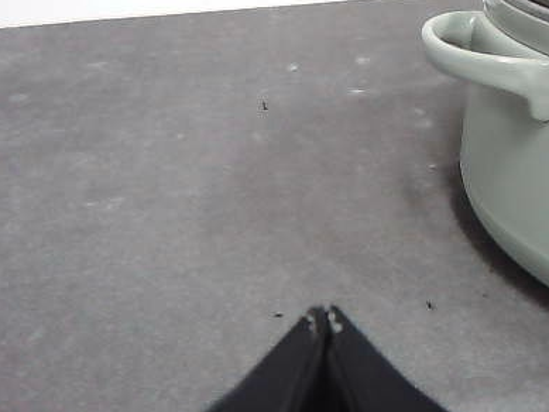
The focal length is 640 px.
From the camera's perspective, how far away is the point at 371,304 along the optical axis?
1.032ft

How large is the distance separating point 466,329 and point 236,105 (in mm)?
295

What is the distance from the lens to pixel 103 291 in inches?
13.54

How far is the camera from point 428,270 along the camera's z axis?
1.086 ft

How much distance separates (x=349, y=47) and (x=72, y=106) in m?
0.26

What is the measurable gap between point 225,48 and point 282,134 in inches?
8.05

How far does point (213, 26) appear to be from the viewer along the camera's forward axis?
0.70 metres

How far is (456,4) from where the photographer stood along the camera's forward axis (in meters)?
0.69

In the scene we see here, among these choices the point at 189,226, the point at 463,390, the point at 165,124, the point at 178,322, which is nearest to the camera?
the point at 463,390

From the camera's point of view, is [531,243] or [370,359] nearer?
[370,359]

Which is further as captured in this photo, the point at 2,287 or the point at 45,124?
the point at 45,124

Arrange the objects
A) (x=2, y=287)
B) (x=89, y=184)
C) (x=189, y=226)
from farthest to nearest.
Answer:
(x=89, y=184), (x=189, y=226), (x=2, y=287)

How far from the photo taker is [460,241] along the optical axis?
0.35 meters

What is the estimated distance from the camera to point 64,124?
1.708 feet

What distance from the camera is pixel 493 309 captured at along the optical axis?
11.88 inches

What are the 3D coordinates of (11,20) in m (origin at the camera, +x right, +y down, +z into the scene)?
(-0.295, -0.210, 0.751)

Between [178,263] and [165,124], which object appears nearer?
[178,263]

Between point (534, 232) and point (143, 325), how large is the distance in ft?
0.62

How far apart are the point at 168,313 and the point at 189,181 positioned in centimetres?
12.7

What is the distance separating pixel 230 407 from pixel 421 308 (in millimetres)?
232

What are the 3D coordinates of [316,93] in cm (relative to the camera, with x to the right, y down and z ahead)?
(3.5, -9.3, 52.8)

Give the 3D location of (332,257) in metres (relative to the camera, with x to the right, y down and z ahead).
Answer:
(0.032, 0.028, 0.348)

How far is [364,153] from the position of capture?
17.28 inches
